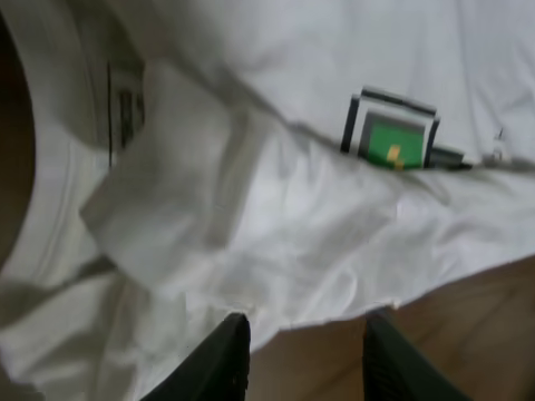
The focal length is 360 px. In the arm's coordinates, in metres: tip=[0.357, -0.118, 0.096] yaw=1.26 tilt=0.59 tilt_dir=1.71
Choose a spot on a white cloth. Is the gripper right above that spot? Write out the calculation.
White cloth: pixel (249, 223)
Going straight down, the gripper lands at: (210, 250)
Offset right in the picture ≈ 0.022 m
Offset up in the picture ≈ 0.008 m
Picture right, in the arm's axes = (cos(yaw), sin(yaw)) = (cos(1.26), sin(1.26)) = (0.306, 0.952)
Picture up, in the arm's axes = (-sin(yaw), cos(yaw)) = (-0.952, 0.306)
Move = offset right · picture right + offset up · picture up = 0.022 · (0.306, 0.952) + 0.008 · (-0.952, 0.306) = (-0.001, 0.023) m
Target = tip + move = (0.357, -0.118) + (-0.001, 0.023) = (0.356, -0.095) m
Distance to move = √((-0.001)² + 0.023²) = 0.023 m
Lined up (within 0.02 m)? 0.023 ≥ 0.02, so no
